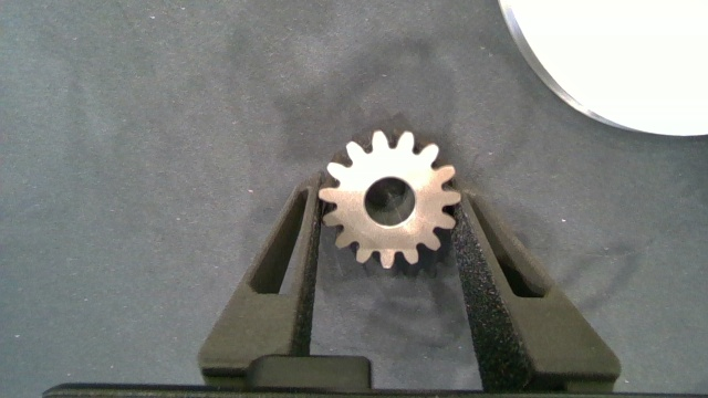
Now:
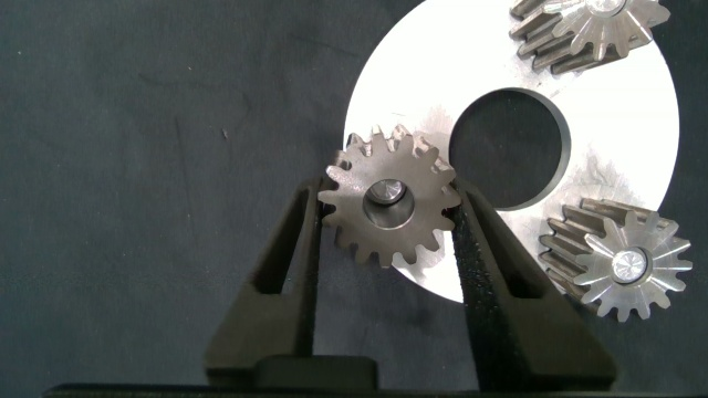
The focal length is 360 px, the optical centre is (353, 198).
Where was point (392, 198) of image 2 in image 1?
moved
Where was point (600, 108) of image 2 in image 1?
out of view
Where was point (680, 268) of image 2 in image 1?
out of view
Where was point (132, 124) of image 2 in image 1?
out of view
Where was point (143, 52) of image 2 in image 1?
out of view
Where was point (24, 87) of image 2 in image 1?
out of view
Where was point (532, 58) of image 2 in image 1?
out of view
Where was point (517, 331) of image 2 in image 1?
on the gripper
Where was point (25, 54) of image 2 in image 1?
out of view
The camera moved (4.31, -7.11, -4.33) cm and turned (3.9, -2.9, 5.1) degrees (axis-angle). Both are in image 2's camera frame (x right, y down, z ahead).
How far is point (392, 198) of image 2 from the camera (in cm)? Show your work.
Same point in image 1: it moved, so can't triangulate
Depth by eye ≈ 12.1 cm
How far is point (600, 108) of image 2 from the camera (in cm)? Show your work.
Same point in image 1: out of view, so can't triangulate
Depth by eye ≈ 14.6 cm
